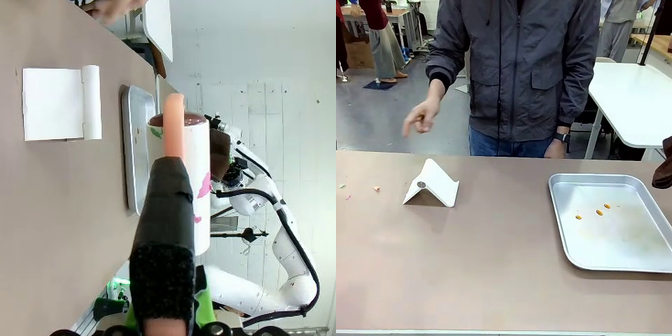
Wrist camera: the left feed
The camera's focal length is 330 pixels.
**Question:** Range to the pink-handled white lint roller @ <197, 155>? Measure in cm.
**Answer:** That's 20.5 cm.

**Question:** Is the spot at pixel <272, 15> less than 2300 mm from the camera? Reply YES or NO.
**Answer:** NO

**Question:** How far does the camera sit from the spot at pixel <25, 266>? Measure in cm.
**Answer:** I'd estimate 41.3 cm.

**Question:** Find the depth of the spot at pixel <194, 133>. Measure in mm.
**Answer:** I'd estimate 202 mm.

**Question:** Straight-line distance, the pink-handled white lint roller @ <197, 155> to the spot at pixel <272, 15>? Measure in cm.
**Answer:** 362.0 cm or so.

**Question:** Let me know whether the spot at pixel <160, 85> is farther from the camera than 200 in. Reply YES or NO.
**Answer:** NO

